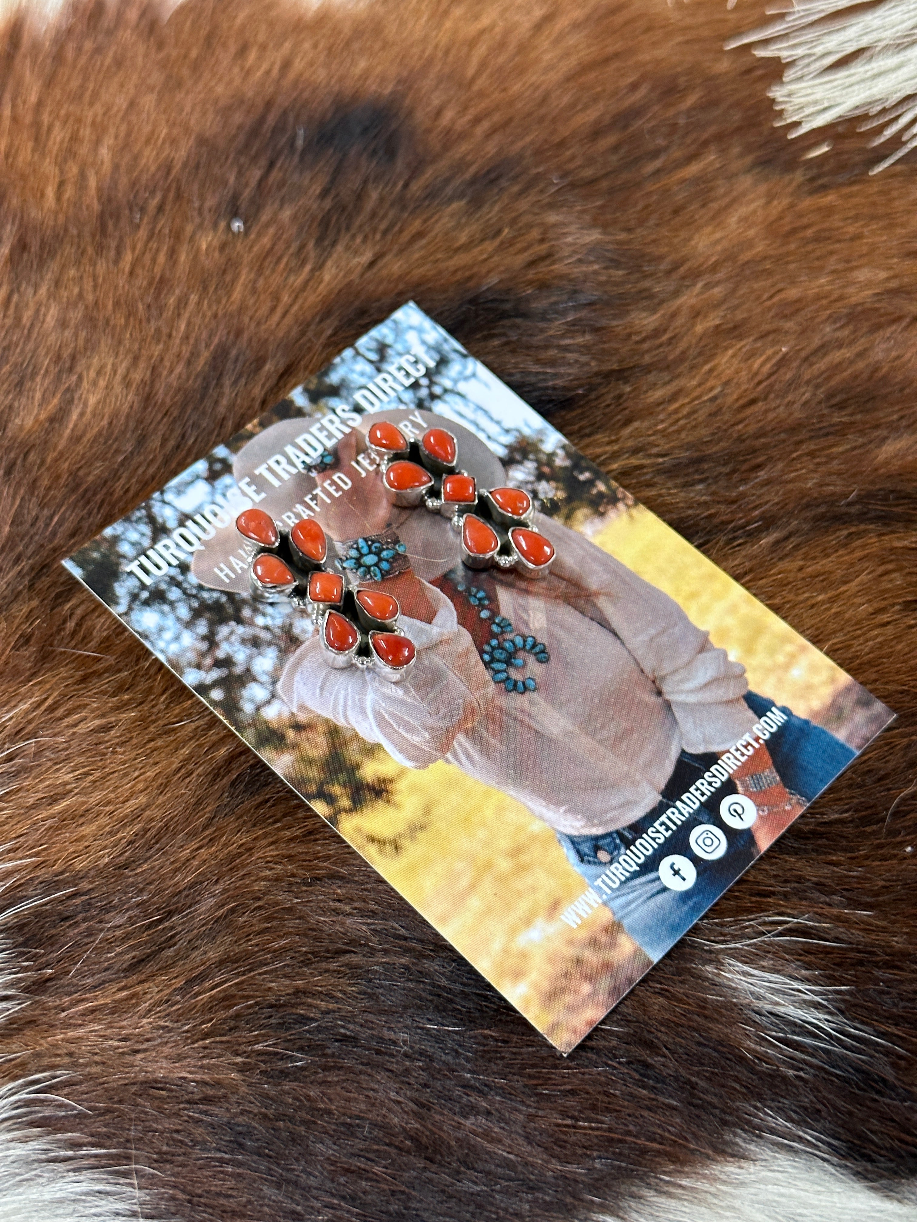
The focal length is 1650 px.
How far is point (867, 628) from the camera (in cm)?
20.2
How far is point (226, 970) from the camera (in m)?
0.19
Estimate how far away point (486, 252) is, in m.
0.22
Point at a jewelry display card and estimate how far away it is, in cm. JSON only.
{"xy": [485, 664], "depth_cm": 20.1}
